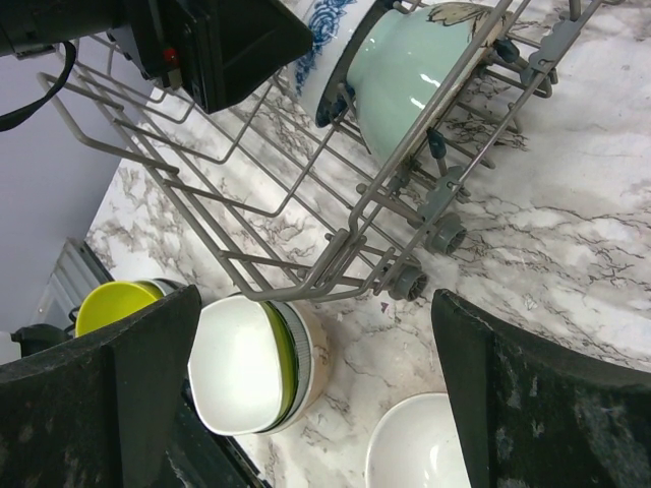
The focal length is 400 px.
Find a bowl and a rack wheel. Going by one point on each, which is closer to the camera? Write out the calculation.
Bowl: at (114, 300), depth ~ 40.7 cm
Rack wheel: at (408, 287), depth ~ 30.6 cm
Comparison: 30.6 < 40.7
Answer: rack wheel
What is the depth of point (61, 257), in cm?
69.4
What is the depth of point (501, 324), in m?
0.10
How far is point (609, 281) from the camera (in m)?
0.26
